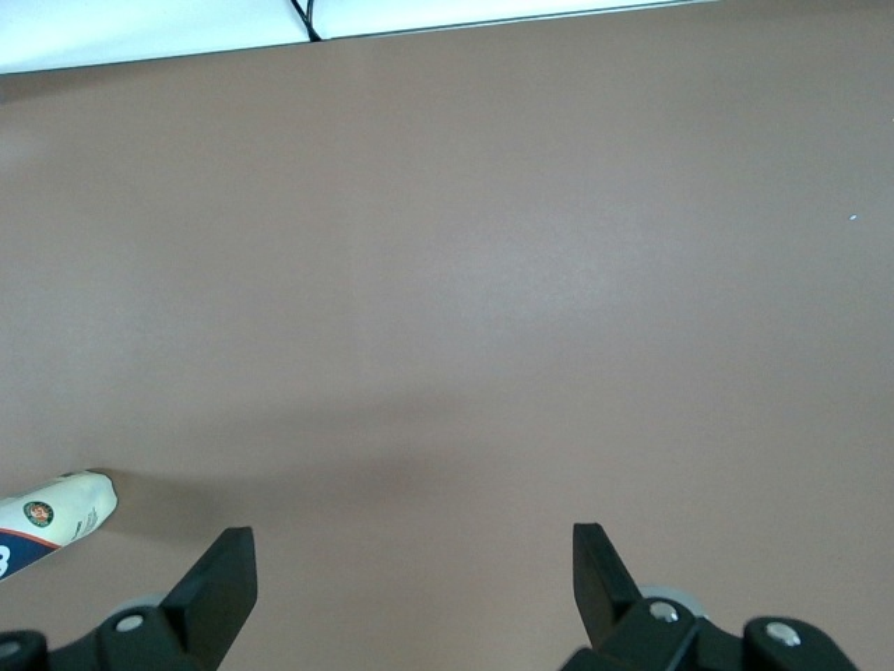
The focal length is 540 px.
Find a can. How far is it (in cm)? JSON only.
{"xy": [55, 516], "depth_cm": 53.2}
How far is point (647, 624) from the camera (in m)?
0.101
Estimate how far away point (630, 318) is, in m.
0.632
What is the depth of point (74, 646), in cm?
10.6
